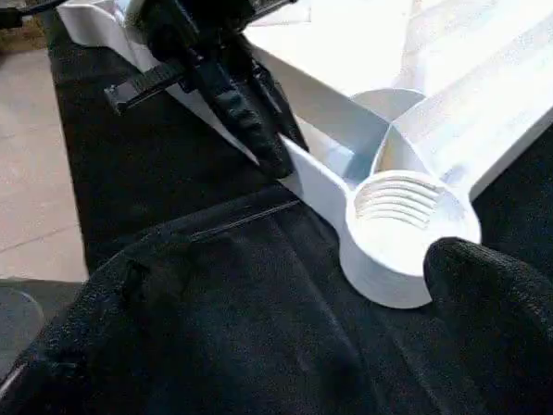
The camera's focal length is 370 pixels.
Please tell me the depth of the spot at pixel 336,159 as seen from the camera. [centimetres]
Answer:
Close to 25 cm.
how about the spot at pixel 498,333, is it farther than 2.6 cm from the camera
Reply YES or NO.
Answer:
YES
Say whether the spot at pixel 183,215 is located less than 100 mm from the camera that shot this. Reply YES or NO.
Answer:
NO
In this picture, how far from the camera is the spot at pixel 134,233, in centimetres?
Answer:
About 21 cm from the camera.
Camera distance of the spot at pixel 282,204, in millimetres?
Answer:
Approximately 222 mm.
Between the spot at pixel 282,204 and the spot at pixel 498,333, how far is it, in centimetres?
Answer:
~16 cm
